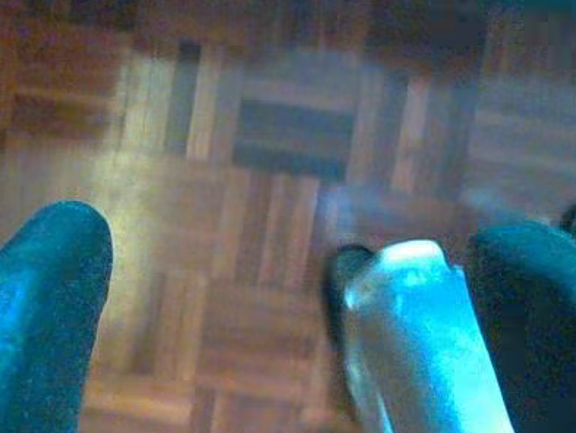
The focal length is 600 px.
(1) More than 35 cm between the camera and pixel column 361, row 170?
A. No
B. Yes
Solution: B. Yes
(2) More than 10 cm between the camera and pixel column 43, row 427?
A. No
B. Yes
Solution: A. No
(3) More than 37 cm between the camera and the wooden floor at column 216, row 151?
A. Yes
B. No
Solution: A. Yes
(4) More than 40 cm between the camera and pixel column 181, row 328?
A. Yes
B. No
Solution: A. Yes
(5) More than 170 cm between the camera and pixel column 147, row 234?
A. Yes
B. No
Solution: B. No
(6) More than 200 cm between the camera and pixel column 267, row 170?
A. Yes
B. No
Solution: B. No
